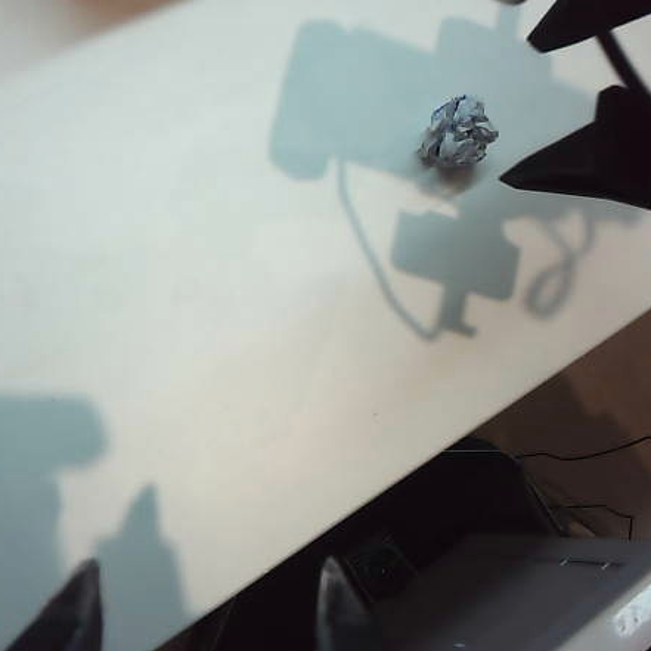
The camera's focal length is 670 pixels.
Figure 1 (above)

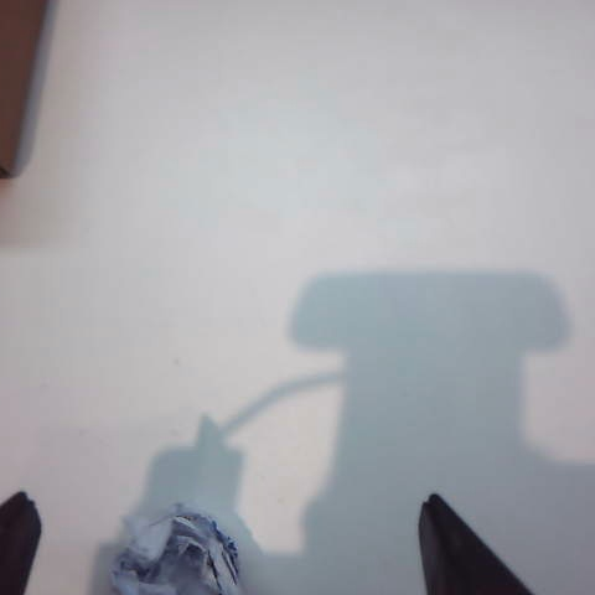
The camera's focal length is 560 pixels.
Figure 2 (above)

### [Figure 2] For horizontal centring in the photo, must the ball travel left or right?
Right.

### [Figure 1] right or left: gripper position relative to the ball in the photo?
Left.

